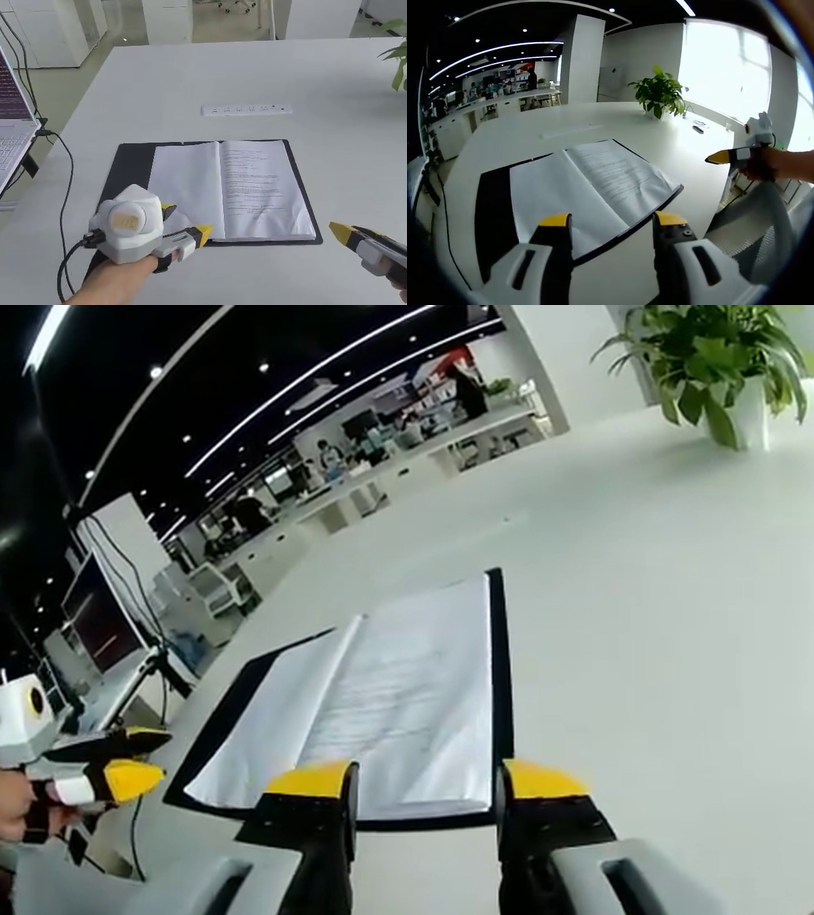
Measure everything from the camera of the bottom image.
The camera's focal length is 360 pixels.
Query: what's the real distance the folder at pixel <386, 688> to the spot at <638, 485>
Result: 46.4 centimeters
Query: Please report the distance between the lens and the folder at pixel <386, 688>.
Result: 33.4 centimeters
Query: Quick one: depth of the spot at <354, 676>?
Result: 37.7 centimeters
Query: How much distance separates the camera from the spot at <638, 485>?
Result: 43.5 centimeters
Query: Depth reading at the spot at <306, 487>?
Result: 558.8 centimeters
Query: What's nearer the camera in this picture, the spot at <416, 548> or the spot at <596, 526>?
Result: the spot at <596, 526>
Query: Along the viewing direction, how far away is the spot at <454, 778>?
Result: 21.1 centimeters
